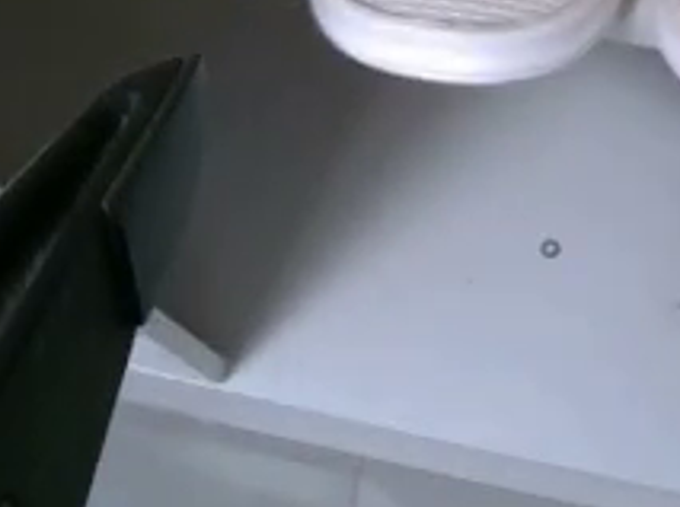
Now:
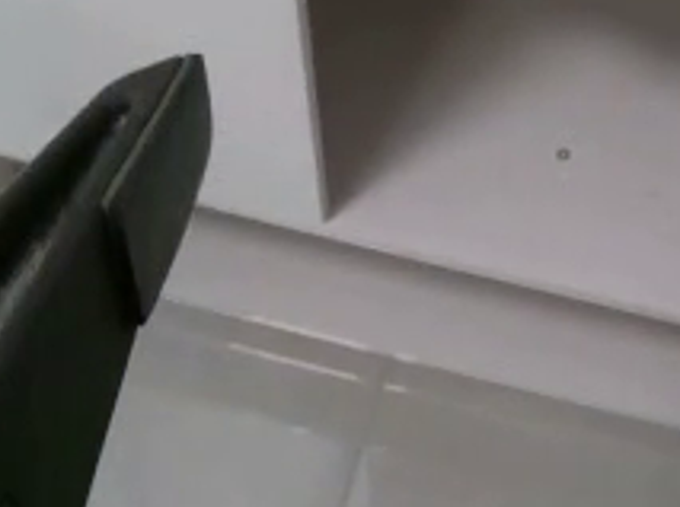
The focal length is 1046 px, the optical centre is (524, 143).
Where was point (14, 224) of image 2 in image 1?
on the gripper
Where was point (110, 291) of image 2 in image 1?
on the gripper
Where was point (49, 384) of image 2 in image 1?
on the gripper
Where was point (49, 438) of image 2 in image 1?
on the gripper
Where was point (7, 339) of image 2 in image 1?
on the gripper
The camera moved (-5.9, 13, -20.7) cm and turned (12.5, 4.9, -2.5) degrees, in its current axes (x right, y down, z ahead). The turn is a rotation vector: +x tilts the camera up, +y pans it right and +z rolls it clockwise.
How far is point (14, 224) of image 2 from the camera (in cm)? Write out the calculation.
Same point in image 1: it moves with the camera, so can't triangulate
Depth ≈ 9.5 cm
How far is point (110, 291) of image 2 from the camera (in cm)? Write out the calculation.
Same point in image 1: it moves with the camera, so can't triangulate
Depth ≈ 10.4 cm
